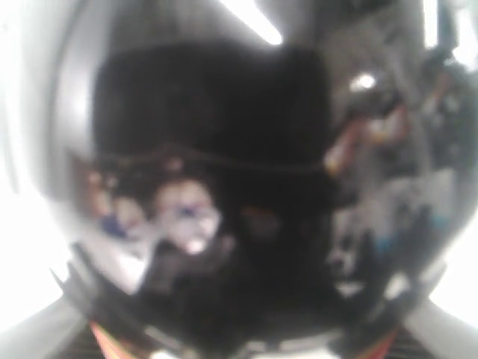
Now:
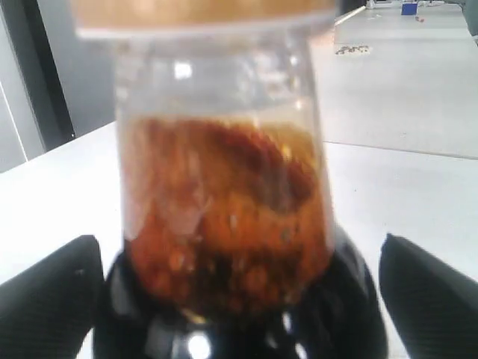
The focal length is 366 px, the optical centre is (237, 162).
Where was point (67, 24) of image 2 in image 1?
out of view
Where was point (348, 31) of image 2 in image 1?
out of view
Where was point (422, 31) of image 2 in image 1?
out of view
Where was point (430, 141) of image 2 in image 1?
out of view
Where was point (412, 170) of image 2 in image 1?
out of view
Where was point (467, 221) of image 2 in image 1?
out of view
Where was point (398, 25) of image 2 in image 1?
out of view
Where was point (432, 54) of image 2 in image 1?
out of view
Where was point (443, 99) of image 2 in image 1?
out of view
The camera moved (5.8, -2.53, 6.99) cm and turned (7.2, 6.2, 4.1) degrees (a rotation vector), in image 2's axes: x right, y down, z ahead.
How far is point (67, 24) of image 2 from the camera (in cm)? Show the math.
In image 1: out of view, so can't triangulate
Depth: about 96.1 cm
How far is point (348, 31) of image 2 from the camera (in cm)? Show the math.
In image 1: out of view, so can't triangulate
Depth: about 168.6 cm
